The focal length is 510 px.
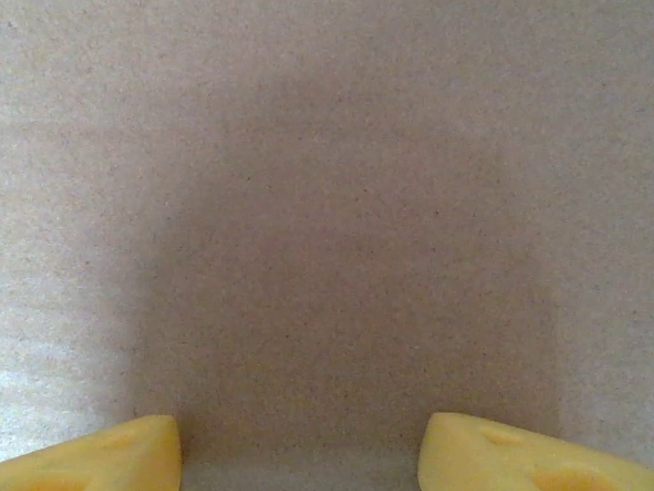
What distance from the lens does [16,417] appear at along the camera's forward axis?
9.6cm

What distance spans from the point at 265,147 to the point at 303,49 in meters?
0.018

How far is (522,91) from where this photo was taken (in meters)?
0.088

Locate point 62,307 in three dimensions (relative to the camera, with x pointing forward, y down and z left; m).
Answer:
(0.094, 0.012, 0.051)

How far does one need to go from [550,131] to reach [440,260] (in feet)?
0.093

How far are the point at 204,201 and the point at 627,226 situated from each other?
0.240 feet

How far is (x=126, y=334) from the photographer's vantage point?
0.094 meters

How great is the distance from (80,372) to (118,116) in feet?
0.162

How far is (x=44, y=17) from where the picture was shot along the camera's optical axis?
0.300 feet

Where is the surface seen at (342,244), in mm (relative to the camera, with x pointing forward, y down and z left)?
(91, 0, -3)

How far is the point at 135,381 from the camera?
94 millimetres

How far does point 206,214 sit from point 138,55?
3.1 centimetres

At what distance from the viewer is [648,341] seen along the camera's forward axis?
89 mm

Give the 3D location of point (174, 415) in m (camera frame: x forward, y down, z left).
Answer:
(0.094, 0.032, 0.029)

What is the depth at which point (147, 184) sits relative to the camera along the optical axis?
0.092 meters

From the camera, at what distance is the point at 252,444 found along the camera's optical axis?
9.4 cm

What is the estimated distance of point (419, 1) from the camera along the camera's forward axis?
0.088 metres
